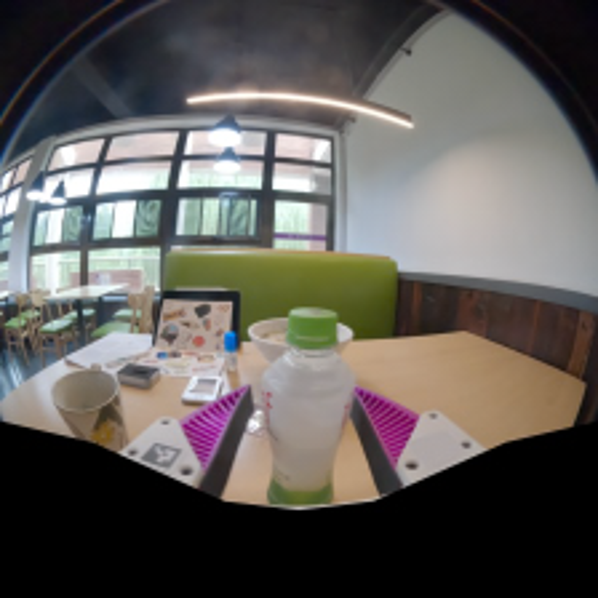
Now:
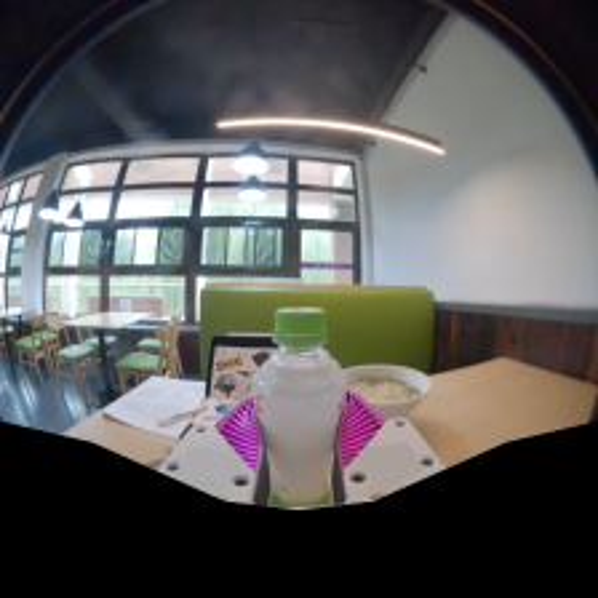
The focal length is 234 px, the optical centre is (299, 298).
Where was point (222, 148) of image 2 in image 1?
[201, 122]
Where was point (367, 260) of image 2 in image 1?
[340, 232]
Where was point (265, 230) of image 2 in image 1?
[240, 201]
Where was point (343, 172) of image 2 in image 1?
[322, 146]
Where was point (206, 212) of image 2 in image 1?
[185, 184]
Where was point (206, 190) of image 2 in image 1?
[185, 163]
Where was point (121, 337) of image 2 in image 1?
[99, 310]
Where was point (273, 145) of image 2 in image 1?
[251, 118]
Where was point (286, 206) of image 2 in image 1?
[262, 178]
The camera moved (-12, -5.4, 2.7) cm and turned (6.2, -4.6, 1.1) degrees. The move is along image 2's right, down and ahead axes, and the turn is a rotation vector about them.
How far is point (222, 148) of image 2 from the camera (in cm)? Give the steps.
Match in image 1: (201, 122)
Lens distortion: too large to triangulate
Depth ≈ 274.3 cm
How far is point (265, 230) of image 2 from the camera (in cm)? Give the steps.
Match in image 1: (240, 201)
Lens distortion: too large to triangulate
Depth ≈ 309.0 cm
